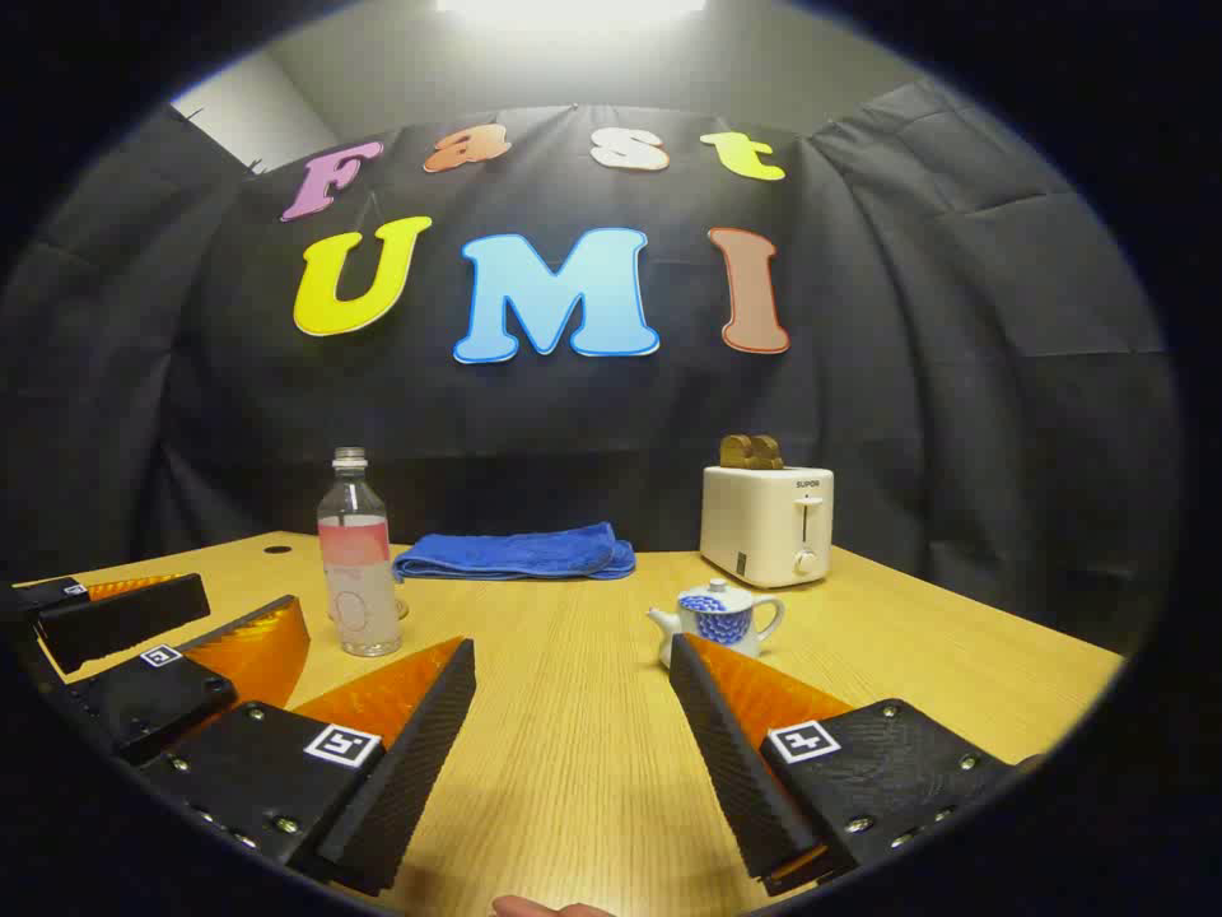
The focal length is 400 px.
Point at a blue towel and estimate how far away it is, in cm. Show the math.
Position in the image: (514, 553)
Edges: (405, 552), (634, 551)
Span in the image = √((634 - 405)² + (552 - 551)²) = 229 px
Real span ≈ 35.1 cm
Depth = focal length · real span / span in the image = 400 · 35.1 / 229 = 61.3 cm
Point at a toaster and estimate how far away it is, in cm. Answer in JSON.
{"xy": [766, 522], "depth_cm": 44.6}
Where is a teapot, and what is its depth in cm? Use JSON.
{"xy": [714, 620], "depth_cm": 25.5}
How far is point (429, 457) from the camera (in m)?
0.684
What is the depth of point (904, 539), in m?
0.568
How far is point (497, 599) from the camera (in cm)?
46.3
